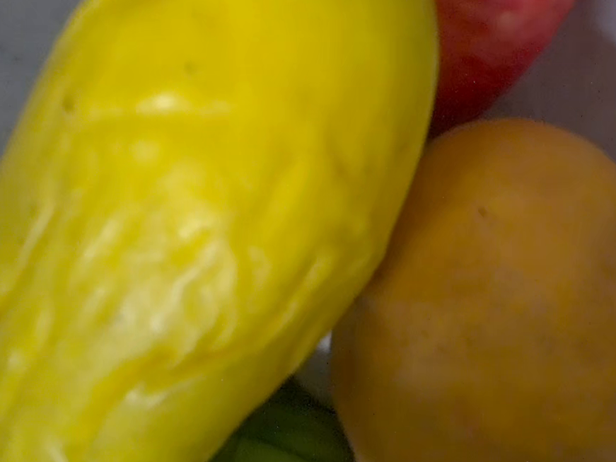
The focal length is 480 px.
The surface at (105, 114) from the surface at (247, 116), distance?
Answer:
approx. 15 mm
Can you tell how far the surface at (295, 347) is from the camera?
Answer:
approx. 63 mm
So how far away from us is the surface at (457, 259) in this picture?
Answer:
approx. 68 mm
